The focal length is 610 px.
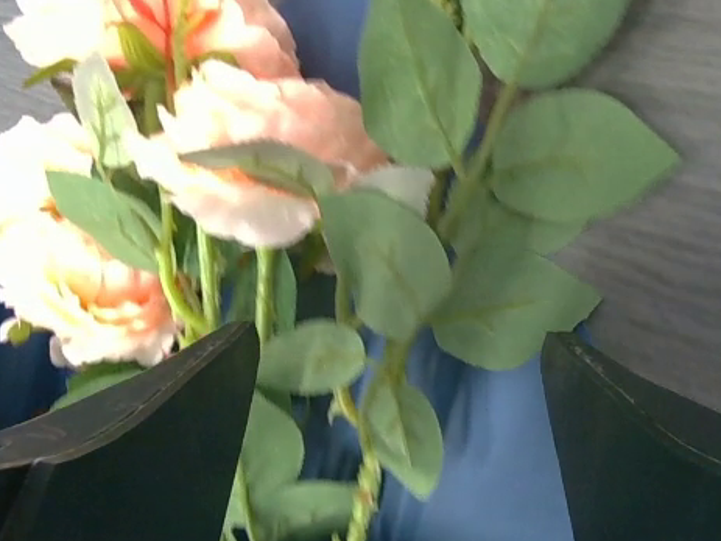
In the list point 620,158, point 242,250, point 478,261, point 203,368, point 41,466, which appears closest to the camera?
point 41,466

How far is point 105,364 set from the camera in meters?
0.206

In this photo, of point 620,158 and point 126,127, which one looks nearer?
point 620,158

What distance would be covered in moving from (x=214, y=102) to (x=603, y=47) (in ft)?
0.328

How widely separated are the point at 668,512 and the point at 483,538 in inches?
4.15

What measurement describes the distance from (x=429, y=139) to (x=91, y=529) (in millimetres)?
115

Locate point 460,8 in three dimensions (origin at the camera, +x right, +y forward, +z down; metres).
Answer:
(0.027, 0.160, -0.070)

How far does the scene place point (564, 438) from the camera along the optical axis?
0.127 metres

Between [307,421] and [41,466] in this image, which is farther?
[307,421]

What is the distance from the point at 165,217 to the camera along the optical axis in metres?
0.188

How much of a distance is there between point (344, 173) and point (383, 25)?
4.0cm

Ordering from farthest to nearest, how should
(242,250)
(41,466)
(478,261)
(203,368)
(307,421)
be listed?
(307,421)
(242,250)
(478,261)
(203,368)
(41,466)

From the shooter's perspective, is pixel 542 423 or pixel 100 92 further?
pixel 100 92

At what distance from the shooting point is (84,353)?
0.204 m

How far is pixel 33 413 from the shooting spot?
319 mm

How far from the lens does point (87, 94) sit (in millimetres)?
186

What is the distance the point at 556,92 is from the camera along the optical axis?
0.490 ft

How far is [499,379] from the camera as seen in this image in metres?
0.166

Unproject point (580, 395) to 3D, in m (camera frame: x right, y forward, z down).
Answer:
(0.043, 0.116, 0.024)

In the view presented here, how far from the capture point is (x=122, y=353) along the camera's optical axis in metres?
0.200

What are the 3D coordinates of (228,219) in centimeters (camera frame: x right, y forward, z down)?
(-3.5, 16.4, -1.4)
